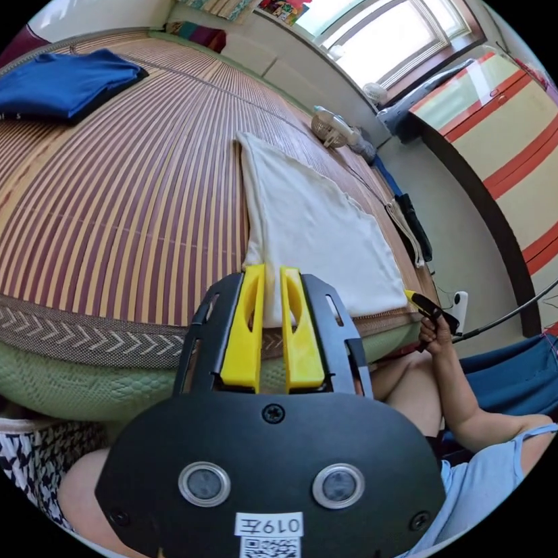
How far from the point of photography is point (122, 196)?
24.1 cm

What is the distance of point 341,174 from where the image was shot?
1.167 meters

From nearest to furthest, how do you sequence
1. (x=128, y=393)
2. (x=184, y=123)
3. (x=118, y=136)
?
(x=128, y=393) < (x=118, y=136) < (x=184, y=123)

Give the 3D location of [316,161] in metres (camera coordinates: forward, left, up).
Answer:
(0.924, -0.216, 0.645)

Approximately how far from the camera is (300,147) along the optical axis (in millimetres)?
875

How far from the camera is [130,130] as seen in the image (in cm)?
27.9

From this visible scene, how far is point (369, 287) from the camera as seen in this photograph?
2.319 feet

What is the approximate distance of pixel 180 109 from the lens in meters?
0.422

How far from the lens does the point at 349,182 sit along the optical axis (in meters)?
1.209

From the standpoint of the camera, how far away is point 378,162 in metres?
2.803

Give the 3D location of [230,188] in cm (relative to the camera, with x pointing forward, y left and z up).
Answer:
(42.1, 11.7, 21.8)

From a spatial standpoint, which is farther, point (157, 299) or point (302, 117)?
point (302, 117)

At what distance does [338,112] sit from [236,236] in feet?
11.443

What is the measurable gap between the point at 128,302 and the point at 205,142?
0.478 m

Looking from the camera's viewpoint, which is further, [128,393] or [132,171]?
[132,171]

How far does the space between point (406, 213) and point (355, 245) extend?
1.333 meters

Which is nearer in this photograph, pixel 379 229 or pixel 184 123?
pixel 184 123

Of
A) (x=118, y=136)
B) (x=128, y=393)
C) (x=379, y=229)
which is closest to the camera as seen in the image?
(x=128, y=393)

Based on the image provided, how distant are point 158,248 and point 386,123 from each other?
3.686 metres

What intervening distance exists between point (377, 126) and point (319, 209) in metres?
3.675

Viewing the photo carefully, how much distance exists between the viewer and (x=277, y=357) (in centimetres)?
35.6

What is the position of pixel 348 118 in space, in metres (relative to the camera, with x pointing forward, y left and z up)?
(2.464, -1.258, 2.758)

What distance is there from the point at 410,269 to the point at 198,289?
64.25 inches
